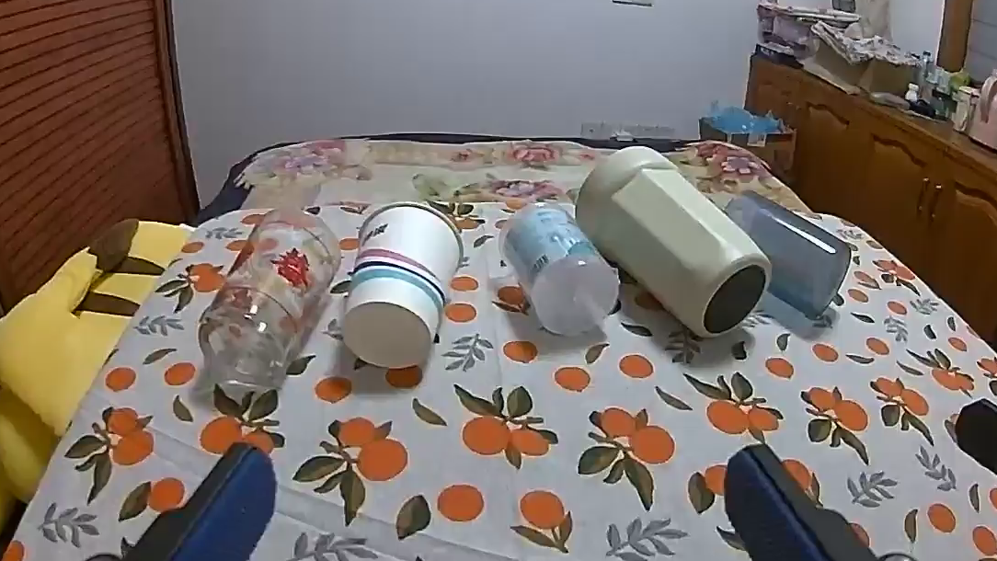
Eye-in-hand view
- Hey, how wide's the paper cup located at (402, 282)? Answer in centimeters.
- Approximately 5.7 centimeters
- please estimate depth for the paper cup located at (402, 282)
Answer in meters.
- Approximately 0.301 meters
